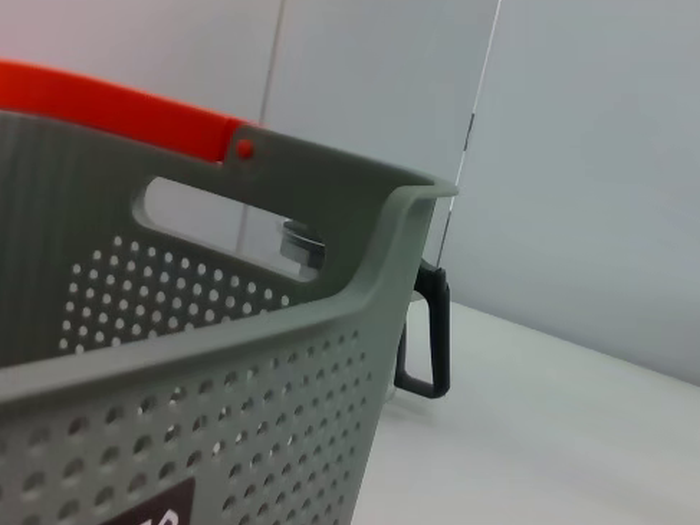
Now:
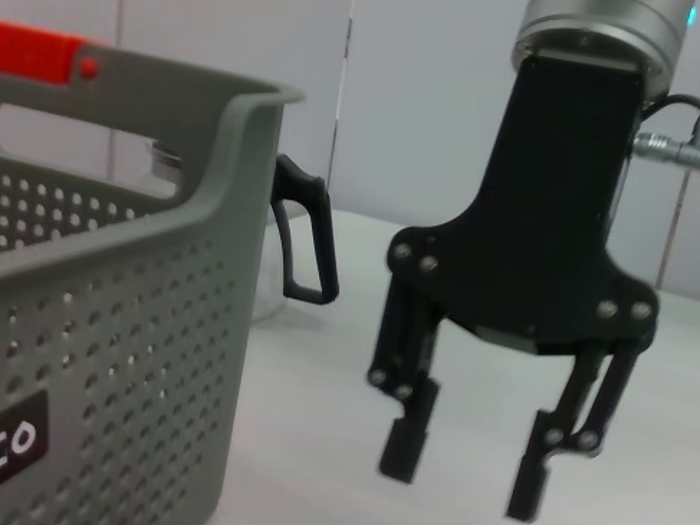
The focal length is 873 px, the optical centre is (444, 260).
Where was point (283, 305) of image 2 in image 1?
[393, 395]
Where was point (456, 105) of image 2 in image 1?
[574, 204]
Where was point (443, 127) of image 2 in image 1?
[559, 224]
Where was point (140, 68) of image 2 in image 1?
[294, 153]
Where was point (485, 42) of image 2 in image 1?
[608, 143]
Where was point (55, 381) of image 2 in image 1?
[203, 469]
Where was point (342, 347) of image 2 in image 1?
[451, 444]
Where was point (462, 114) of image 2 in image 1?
[579, 213]
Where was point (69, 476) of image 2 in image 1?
out of view
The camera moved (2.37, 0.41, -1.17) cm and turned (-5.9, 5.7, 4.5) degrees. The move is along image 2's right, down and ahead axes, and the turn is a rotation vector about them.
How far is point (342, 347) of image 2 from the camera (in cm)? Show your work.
Match in image 1: (451, 444)
Lens distortion: small
With the camera's turn undone = (451, 444) rotated by (5.9, -5.7, -4.5) degrees = (375, 355)
Shift in x = 375 - 342 = 33 px
Pixels from centre = 375 - 444 = -69 px
Depth = (focal length * move right - pixels from centre * move ahead) / shift = (873 * 2.37 - (-69) * (-1.17)) / 33 = (2069.01 - 80.73) / 33 = 1988.28 / 33 = 60.3 cm
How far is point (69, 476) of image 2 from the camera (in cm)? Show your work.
Match in image 1: out of view, so can't triangulate
Depth by eye ≈ 26.6 cm
